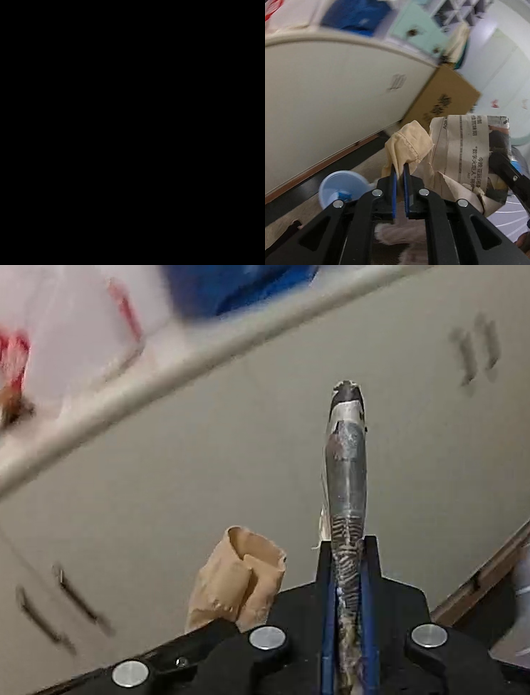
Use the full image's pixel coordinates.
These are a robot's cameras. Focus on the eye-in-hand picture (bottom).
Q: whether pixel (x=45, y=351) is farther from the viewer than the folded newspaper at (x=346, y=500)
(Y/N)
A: Y.
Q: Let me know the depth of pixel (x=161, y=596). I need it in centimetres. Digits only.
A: 61.1
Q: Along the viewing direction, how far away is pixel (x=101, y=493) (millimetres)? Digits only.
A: 525
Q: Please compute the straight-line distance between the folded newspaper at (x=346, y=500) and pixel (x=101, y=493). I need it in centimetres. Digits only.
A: 46.8
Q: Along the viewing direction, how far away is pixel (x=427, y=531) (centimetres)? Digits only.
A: 78.8
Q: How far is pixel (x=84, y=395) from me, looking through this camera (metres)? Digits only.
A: 0.602
